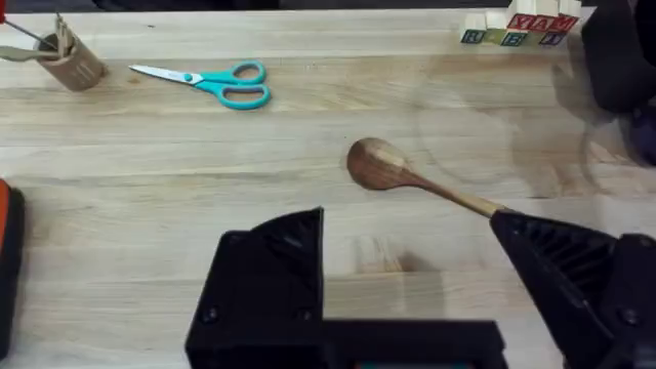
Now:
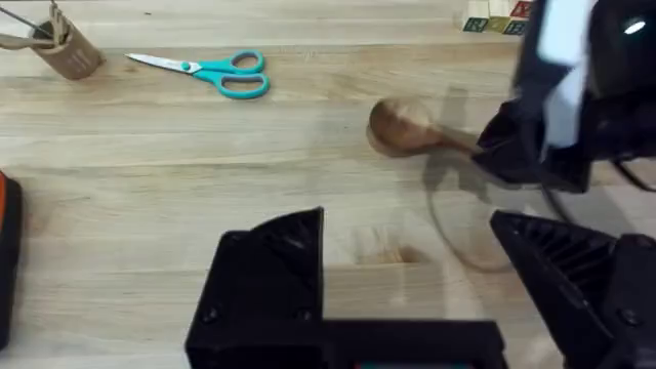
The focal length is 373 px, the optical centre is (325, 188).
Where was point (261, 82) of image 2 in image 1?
[262, 93]
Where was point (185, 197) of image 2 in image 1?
[186, 206]
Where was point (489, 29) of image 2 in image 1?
[486, 40]
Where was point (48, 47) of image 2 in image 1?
[53, 59]
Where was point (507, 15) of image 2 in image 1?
[504, 27]
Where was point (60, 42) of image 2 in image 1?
[65, 54]
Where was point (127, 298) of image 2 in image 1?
[128, 308]
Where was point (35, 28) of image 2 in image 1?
[40, 40]
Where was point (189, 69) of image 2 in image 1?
[191, 80]
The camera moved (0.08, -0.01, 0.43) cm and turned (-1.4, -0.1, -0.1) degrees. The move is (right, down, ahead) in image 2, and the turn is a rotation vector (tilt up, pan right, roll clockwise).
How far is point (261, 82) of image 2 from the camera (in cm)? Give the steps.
Match in image 1: (262, 93)
Lens distortion: small
Without the rotation = (262, 93) rotated by (1.4, 0.1, 0.1) degrees = (262, 83)
Parallax in x = 262 - 261 = 1 px, too small to triangulate
Estimated depth: about 52.7 cm
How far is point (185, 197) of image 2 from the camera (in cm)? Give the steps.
Match in image 1: (186, 206)
Lens distortion: small
Without the rotation = (186, 206) rotated by (1.4, 0.1, 0.1) degrees = (187, 197)
Parallax in x = 187 - 185 = 2 px, too small to triangulate
Estimated depth: about 48.0 cm
